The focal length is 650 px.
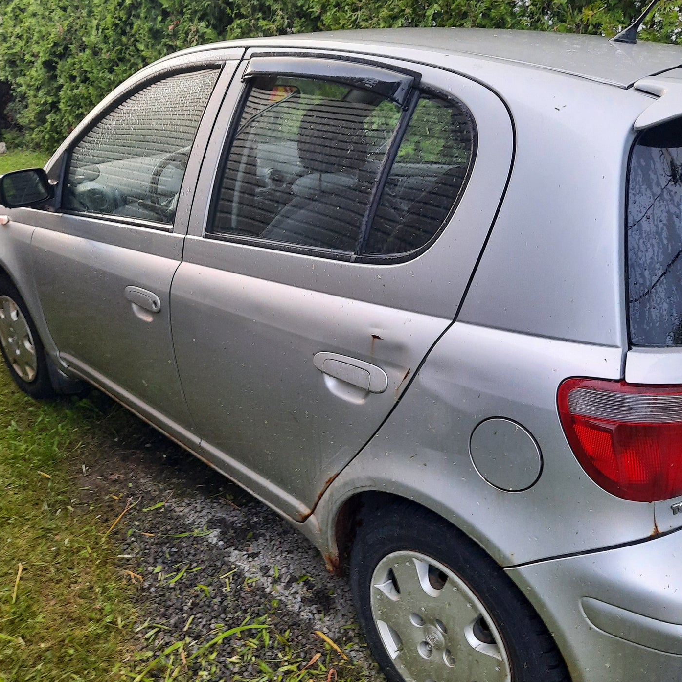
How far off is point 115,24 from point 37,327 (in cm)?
579

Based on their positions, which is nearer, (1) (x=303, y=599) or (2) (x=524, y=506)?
(2) (x=524, y=506)

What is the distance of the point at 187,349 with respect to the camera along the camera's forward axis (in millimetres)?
2209

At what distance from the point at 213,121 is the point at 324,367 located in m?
1.00

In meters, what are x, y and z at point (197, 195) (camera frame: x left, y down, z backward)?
(0.48, -0.48, -2.18)

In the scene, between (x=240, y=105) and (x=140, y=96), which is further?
(x=140, y=96)

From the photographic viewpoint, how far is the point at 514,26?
3590 millimetres

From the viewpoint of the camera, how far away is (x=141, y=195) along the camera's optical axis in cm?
248

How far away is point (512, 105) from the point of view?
1.46m

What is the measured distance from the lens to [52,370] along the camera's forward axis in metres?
3.33

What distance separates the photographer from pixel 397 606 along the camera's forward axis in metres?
1.73

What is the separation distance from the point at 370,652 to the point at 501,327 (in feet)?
4.03

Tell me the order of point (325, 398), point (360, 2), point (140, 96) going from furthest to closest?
point (360, 2), point (140, 96), point (325, 398)

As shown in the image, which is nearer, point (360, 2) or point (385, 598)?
point (385, 598)

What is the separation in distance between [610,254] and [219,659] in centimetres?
167

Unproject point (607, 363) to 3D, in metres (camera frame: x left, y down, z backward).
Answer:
(-0.51, 0.04, -1.25)

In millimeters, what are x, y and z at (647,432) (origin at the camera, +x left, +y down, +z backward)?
(-591, 177, -1245)

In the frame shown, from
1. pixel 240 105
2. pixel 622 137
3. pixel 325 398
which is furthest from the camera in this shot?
pixel 240 105

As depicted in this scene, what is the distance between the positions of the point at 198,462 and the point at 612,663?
2.15m

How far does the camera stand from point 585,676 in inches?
53.5

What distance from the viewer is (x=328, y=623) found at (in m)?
2.17

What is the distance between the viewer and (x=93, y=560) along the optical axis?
2461 millimetres

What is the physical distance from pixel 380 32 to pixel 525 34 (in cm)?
46
